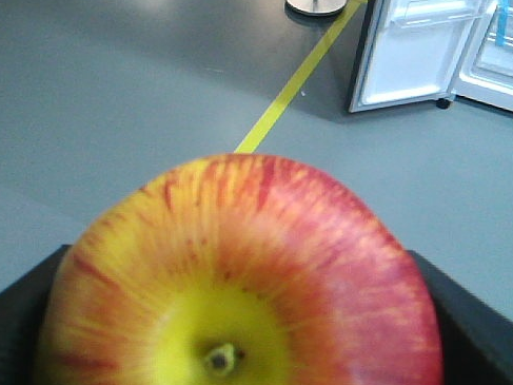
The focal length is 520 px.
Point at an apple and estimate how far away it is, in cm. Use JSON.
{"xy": [240, 292], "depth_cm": 8.7}
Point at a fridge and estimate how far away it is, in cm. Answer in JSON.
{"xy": [472, 18], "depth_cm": 155.6}
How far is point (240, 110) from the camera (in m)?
1.844
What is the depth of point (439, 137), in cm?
175.5
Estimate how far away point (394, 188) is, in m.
1.587
